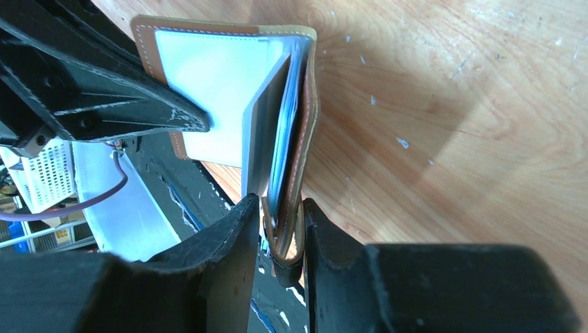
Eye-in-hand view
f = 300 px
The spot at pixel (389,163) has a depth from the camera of 15.2 cm.
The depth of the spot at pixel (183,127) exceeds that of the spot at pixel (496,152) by 5.8 cm.
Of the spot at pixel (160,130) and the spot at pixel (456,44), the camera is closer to the spot at pixel (456,44).
